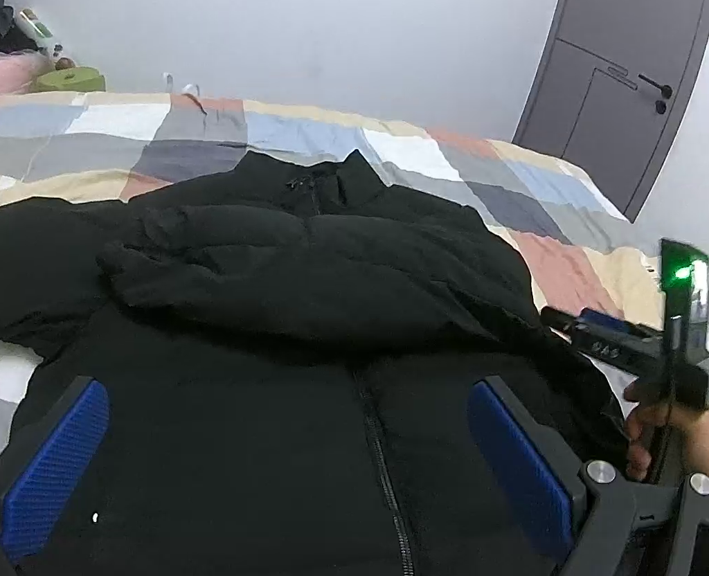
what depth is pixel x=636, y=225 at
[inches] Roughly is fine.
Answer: 51 in.
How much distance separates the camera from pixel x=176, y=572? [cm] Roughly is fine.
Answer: 20 cm.
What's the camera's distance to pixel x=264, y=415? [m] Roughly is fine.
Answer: 0.30 m.
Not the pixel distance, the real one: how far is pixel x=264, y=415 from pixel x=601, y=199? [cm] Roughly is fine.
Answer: 100 cm.
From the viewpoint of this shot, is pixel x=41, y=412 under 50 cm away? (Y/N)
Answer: Y.
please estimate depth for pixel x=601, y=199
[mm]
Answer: 946 mm.
